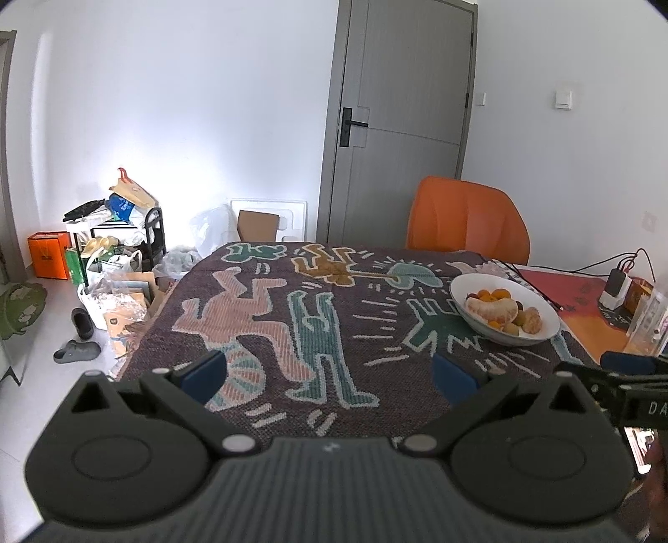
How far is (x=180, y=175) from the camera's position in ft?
5.535

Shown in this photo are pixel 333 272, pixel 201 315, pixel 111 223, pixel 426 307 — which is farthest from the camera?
pixel 111 223

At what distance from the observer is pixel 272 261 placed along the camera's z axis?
1.930 feet

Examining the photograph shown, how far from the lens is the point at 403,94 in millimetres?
1578

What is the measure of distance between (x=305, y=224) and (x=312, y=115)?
670 mm

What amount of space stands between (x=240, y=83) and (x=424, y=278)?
1.604 metres

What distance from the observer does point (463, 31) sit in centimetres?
137.4

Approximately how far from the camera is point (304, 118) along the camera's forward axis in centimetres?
161.6

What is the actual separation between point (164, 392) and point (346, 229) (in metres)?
1.896

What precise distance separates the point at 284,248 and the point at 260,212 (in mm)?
1240

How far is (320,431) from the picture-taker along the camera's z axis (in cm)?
26.8

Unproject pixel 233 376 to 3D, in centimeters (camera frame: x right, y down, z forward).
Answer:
(-10.6, 10.7, 31.9)

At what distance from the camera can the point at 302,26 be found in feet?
4.408

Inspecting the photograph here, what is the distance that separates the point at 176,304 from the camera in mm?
430

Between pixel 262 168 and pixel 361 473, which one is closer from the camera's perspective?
pixel 361 473

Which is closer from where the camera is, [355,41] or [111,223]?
[355,41]

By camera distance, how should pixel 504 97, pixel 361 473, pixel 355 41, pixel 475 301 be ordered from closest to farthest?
pixel 361 473, pixel 475 301, pixel 504 97, pixel 355 41

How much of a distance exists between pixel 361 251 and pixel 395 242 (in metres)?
1.389

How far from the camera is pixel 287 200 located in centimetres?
182.8

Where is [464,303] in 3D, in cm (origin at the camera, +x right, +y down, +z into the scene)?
(21.9, 4.0, 46.9)

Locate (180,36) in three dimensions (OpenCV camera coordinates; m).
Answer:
(-0.904, -1.464, 1.273)

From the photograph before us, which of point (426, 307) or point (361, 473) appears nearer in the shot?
point (361, 473)
